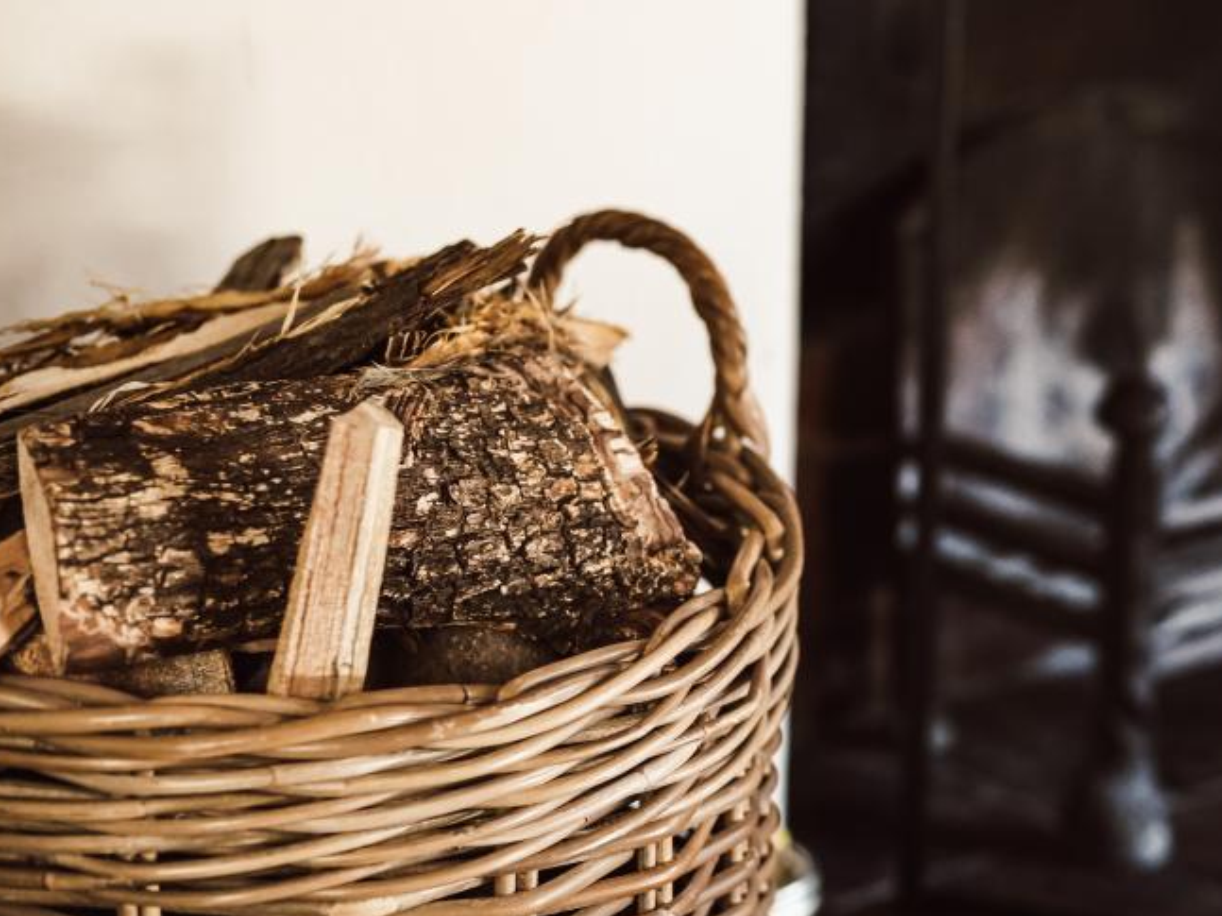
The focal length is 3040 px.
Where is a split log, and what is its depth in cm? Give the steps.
Position in the image: (254, 471)
Edges: (33, 527), (661, 499)
Size in pixels = sqrt((661 - 33)^2 + (527 - 499)^2) = 629 px
Real size: about 25.9 cm
Distance = focal length * real size / size in pixels = 3040 * 25.9 / 629 = 125.2 cm
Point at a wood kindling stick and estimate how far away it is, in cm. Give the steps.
Position in the image: (342, 561)
Edges: (308, 697), (373, 399)
Size in pixels = sqrt((373 - 308)^2 + (697 - 399)^2) = 305 px
Real size: about 11.9 cm
Distance = focal length * real size / size in pixels = 3040 * 11.9 / 305 = 118.6 cm
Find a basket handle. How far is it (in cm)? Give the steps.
Position in the image: (701, 297)
Edges: (584, 216), (767, 452)
Size in pixels = sqrt((767 - 584)^2 + (452 - 216)^2) = 299 px
Real size: about 13.8 cm
Distance = focal length * real size / size in pixels = 3040 * 13.8 / 299 = 140.3 cm
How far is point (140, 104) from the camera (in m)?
1.505
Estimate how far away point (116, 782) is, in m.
1.134
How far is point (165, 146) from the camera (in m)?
1.519
